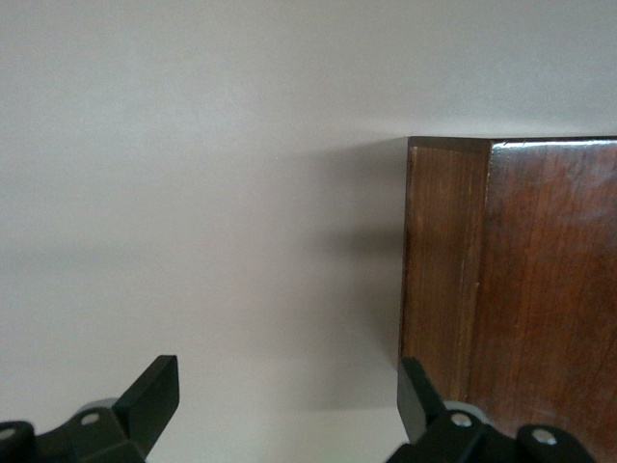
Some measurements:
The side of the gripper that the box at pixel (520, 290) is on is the right.
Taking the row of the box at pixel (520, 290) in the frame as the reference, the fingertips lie below it.
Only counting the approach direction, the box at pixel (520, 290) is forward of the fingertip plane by 14.0 centimetres.
